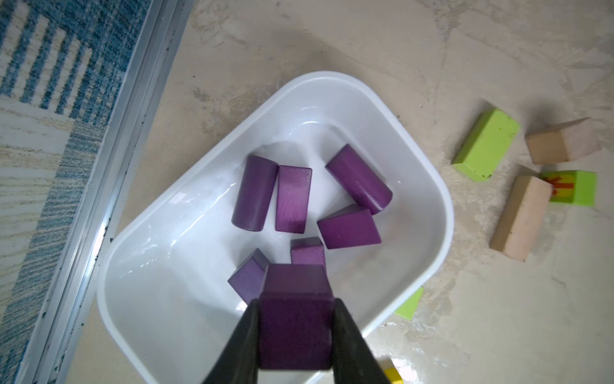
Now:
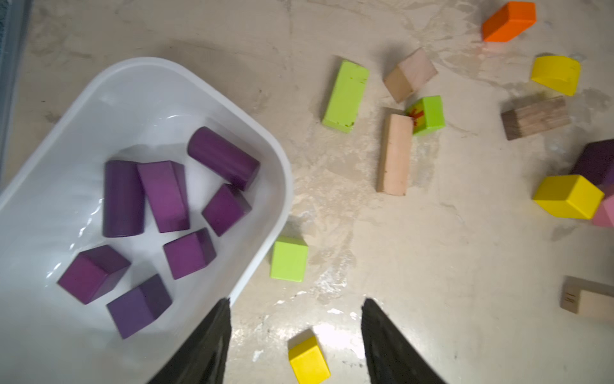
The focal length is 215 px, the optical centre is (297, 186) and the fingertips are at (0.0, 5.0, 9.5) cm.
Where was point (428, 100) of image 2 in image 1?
[582, 175]
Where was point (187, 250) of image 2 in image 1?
[311, 258]
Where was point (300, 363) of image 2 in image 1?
out of view
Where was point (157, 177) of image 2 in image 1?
[293, 181]
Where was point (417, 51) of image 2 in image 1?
[584, 120]
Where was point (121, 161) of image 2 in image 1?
[264, 158]
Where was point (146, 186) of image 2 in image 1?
[280, 187]
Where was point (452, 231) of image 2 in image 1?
[557, 308]
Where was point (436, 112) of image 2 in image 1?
[587, 189]
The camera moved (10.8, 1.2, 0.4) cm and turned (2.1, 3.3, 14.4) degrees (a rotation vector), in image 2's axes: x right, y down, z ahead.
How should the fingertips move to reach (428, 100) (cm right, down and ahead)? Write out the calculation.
Match in image 1: (582, 175)
Lens distortion: small
Without the rotation = (582, 175) rotated by (-2.1, -3.3, -14.4) degrees = (539, 120)
Shift in x = 539 − 428 = 111 px
Pixels from centre = 539 − 297 = 242 px
Depth = (focal length × move right − pixels from centre × move ahead) / shift = (215 × 10.8 − 242 × 0.4) / 111 = (2322 − 96.8) / 111 = 2225.2 / 111 = 20.0 cm
Right of the camera ≈ 12.3 cm
Down from the camera ≈ -7.5 cm
From the fingertips = (right, down, depth) − fingertips = (12.3, -7.5, 20.0) − (0.0, 5.0, 9.5) = (12.3, -12.5, 10.5) cm
Between the fingers? no
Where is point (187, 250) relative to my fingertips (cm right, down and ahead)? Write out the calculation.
Match in image 1: (311, 258)
Lens distortion: small
Without the rotation = (311, 258) rotated by (-2.1, -3.3, -14.4) degrees = (317, 262)
Shift in x = 317 − 187 = 130 px
Pixels from centre = 317 − 297 = 20 px
Depth = (focal length × move right − pixels from centre × move ahead) / shift = (215 × 10.8 − 20 × 0.4) / 130 = (2322 − 8) / 130 = 2314 / 130 = 17.8 cm
Right of the camera ≈ -9.0 cm
Down from the camera ≈ 4.9 cm
From the fingertips = (right, down, depth) − fingertips = (-9.0, 4.9, 17.8) − (0.0, 5.0, 9.5) = (-9.0, -0.1, 8.3) cm
Between the fingers? no
